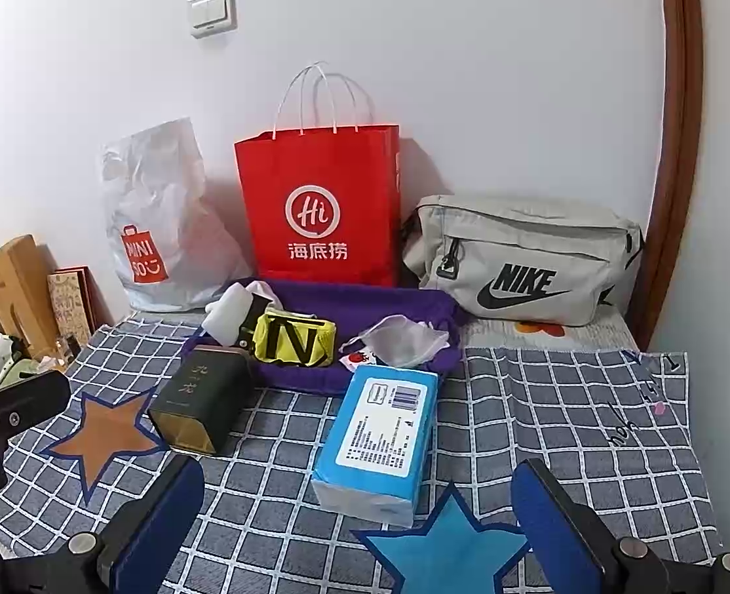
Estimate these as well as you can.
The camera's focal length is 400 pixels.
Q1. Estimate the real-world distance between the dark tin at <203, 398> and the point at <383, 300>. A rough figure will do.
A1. 33 cm

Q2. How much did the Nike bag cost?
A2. The photo can't show what it cost.

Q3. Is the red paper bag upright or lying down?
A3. Standing upright

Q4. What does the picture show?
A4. A surface covered with a grey checkered cloth holds a red paper bag, a white plastic bag, a Nike bag, a purple tray of small items, a dark tin and a blue pack, with gripper parts at the edges.

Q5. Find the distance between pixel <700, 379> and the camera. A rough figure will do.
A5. 48 cm

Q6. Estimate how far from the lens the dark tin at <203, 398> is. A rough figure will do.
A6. 39 cm

